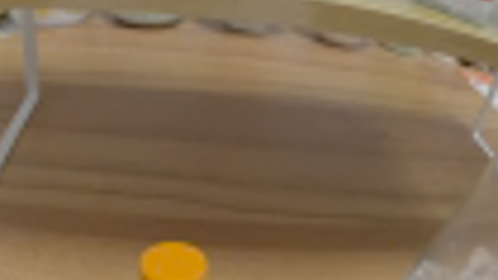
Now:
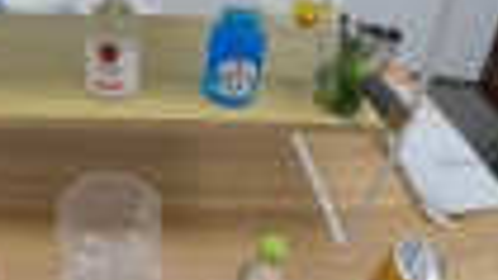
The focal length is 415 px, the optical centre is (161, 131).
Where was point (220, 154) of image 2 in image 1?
[421, 154]
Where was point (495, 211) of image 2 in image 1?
out of view
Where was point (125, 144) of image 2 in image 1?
[309, 136]
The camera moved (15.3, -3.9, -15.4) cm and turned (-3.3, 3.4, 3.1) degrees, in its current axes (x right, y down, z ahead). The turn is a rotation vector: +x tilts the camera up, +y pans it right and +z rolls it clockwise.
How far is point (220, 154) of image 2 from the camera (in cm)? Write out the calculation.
Same point in image 1: (421, 154)
Lens distortion: too large to triangulate
Depth by eye ≈ 50.5 cm
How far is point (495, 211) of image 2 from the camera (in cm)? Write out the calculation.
Same point in image 1: out of view, so can't triangulate
Depth by eye ≈ 43.0 cm
